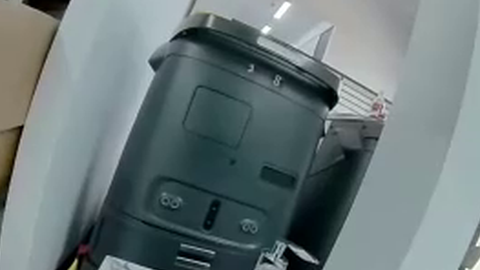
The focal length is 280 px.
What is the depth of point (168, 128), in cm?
69.6
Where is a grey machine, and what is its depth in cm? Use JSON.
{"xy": [227, 157], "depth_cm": 71.9}
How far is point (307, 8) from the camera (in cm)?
474.0
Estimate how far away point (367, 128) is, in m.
0.96
